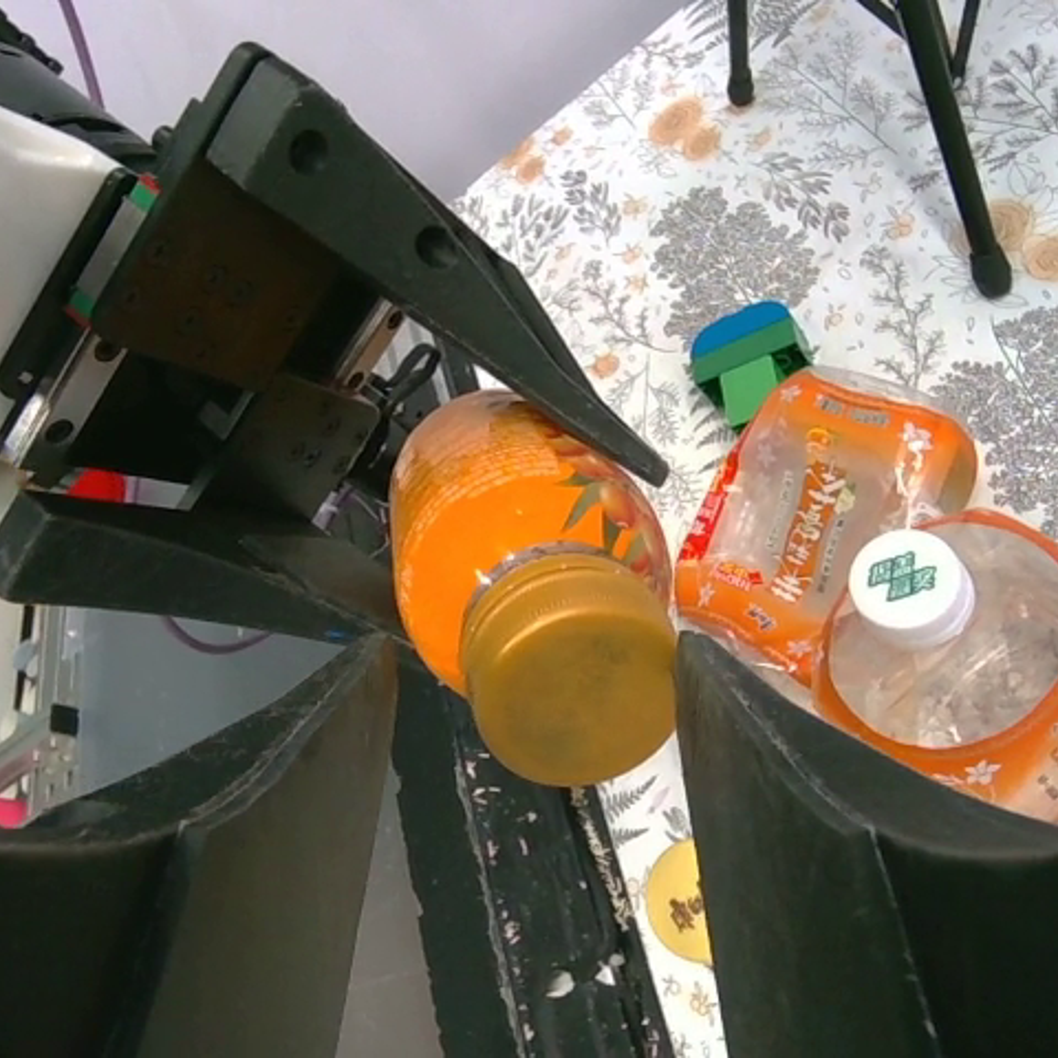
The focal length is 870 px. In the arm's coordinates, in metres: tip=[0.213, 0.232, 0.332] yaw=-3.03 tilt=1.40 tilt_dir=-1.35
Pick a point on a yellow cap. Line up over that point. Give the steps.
Yellow cap: pixel (569, 640)
Spot straight below the gripper: (534, 649)
Gap right in the picture ≈ 0.007 m
Gap up in the picture ≈ 0.000 m
Picture right, in the arm's axes = (cos(yaw), sin(yaw)) = (cos(-3.03), sin(-3.03)) = (-0.994, -0.111)
Picture up, in the arm's axes = (-sin(yaw), cos(yaw)) = (0.111, -0.994)
Move = gap right × picture right + gap up × picture up = 0.007 × (-0.994, -0.111) + 0.000 × (0.111, -0.994) = (-0.007, -0.001) m
New position = tip + move = (0.213, 0.232) + (-0.007, -0.001) = (0.206, 0.231) m
Distance to move = √((-0.007)² + (-0.001)²) = 0.007 m
Lined up before the move (within 0.02 m)? 0.007 < 0.02, so yes
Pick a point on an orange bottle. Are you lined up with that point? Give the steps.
Orange bottle: pixel (525, 538)
Spot straight below the gripper: (534, 649)
Gap right in the picture ≈ -0.008 m
Gap up in the picture ≈ 0.027 m
Picture right, in the arm's axes = (cos(yaw), sin(yaw)) = (cos(-3.03), sin(-3.03)) = (-0.994, -0.111)
Picture up, in the arm's axes = (-sin(yaw), cos(yaw)) = (0.111, -0.994)
Move = gap right × picture right + gap up × picture up = -0.008 × (-0.994, -0.111) + 0.027 × (0.111, -0.994) = (0.011, -0.026) m
New position = tip + move = (0.213, 0.232) + (0.011, -0.026) = (0.224, 0.206) m
Distance to move = √(0.011² + (-0.026)²) = 0.028 m
Lined up (within 0.02 m)? 0.028 ≥ 0.02, so no
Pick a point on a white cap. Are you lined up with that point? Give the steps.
White cap: pixel (911, 589)
Spot straight below the gripper: (534, 649)
Gap right in the picture ≈ 0.045 m
Gap up in the picture ≈ 0.043 m
Picture right, in the arm's axes = (cos(yaw), sin(yaw)) = (cos(-3.03), sin(-3.03)) = (-0.994, -0.111)
Picture up, in the arm's axes = (-sin(yaw), cos(yaw)) = (0.111, -0.994)
Move = gap right × picture right + gap up × picture up = 0.045 × (-0.994, -0.111) + 0.043 × (0.111, -0.994) = (-0.040, -0.048) m
New position = tip + move = (0.213, 0.232) + (-0.040, -0.048) = (0.173, 0.184) m
Distance to move = √((-0.040)² + (-0.048)²) = 0.062 m
Lined up (within 0.02 m)? 0.062 ≥ 0.02, so no
